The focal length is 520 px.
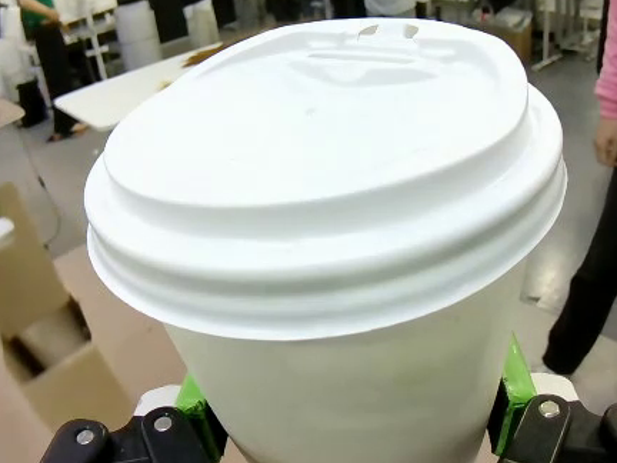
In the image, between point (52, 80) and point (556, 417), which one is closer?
point (556, 417)

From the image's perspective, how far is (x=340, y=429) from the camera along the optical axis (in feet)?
0.277

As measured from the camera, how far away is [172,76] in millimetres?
1870

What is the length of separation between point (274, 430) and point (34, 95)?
545.0 cm

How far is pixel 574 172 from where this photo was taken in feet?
8.473

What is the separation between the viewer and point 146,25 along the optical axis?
443.9 centimetres

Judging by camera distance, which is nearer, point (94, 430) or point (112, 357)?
point (94, 430)

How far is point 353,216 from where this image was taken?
6.0 centimetres

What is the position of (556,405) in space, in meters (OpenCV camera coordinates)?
(0.050, 0.036, 0.094)

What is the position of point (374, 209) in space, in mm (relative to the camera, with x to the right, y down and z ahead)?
(8, -3, 60)

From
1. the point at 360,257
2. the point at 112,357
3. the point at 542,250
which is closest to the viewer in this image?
the point at 360,257

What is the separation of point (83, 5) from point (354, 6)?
9.198ft

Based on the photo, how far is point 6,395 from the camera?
62.8 cm

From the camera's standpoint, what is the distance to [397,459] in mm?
93

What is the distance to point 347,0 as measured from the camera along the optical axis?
3.201m

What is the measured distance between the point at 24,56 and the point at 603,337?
5.550 m

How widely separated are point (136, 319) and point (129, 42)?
14.470 feet

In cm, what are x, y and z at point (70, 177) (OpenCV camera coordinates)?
(-166.1, -35.7, 336.5)

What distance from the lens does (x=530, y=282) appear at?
1.948m

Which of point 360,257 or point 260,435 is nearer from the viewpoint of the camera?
point 360,257

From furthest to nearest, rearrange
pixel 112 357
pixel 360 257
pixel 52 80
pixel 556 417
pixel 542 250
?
pixel 52 80 > pixel 542 250 > pixel 112 357 > pixel 556 417 > pixel 360 257

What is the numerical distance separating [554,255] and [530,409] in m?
2.195

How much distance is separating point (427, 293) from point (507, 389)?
2.34 inches
